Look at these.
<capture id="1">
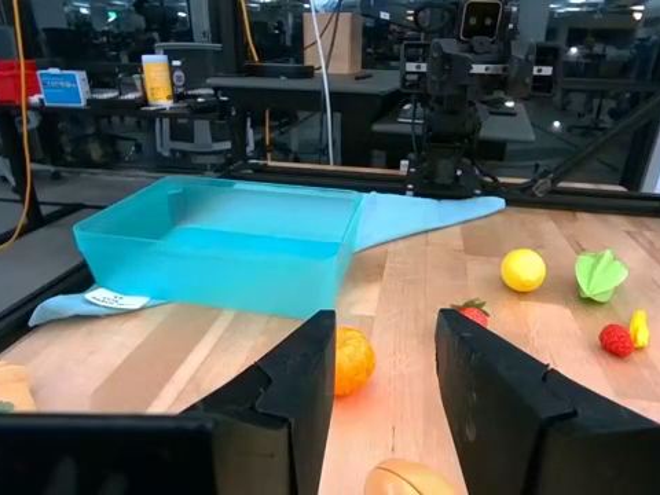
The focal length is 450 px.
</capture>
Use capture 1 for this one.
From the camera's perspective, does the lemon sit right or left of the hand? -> right
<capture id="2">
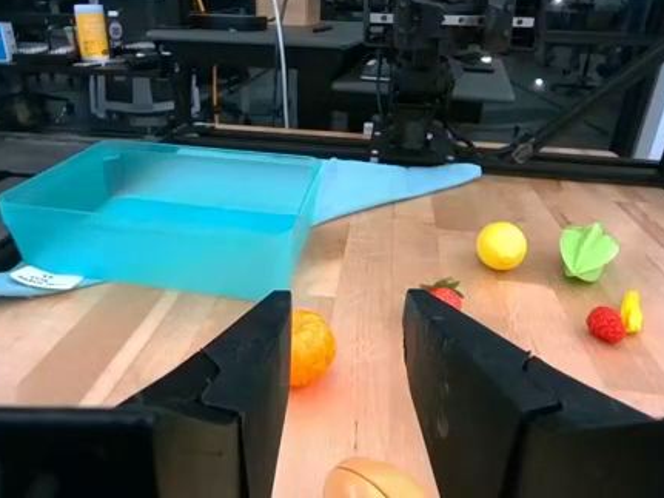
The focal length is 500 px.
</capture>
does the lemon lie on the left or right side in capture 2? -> right
